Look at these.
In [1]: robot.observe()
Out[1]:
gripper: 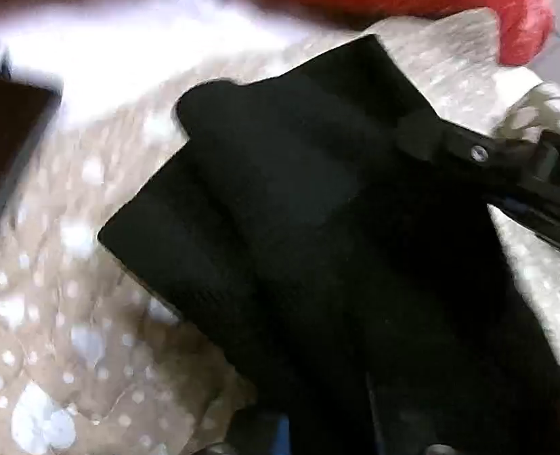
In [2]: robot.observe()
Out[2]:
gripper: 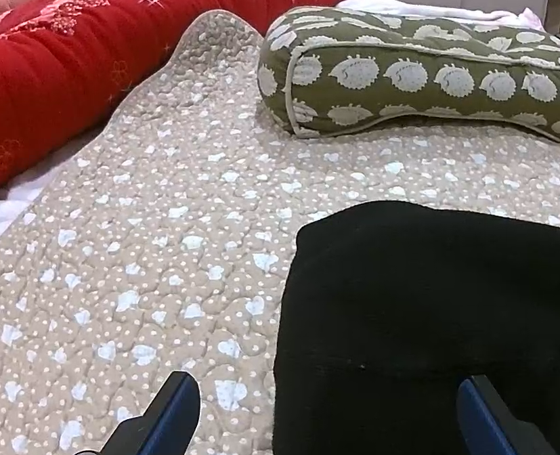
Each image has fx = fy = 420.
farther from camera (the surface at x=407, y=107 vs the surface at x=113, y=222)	The surface at x=407, y=107
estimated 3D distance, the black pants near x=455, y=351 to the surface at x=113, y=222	270 millimeters
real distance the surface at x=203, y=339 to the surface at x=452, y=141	314 millimeters
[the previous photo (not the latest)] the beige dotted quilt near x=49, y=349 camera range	99 millimeters
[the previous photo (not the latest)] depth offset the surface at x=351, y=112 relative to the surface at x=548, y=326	-101 millimeters
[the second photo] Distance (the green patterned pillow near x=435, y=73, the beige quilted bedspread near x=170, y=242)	288 millimeters
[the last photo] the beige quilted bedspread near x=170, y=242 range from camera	295 millimeters
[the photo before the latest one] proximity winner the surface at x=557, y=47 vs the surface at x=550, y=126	The surface at x=550, y=126
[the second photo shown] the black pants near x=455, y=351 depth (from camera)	153 millimeters
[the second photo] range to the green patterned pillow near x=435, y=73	369 millimeters
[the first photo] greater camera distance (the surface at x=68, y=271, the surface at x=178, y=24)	The surface at x=178, y=24
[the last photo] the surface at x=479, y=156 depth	372 millimeters
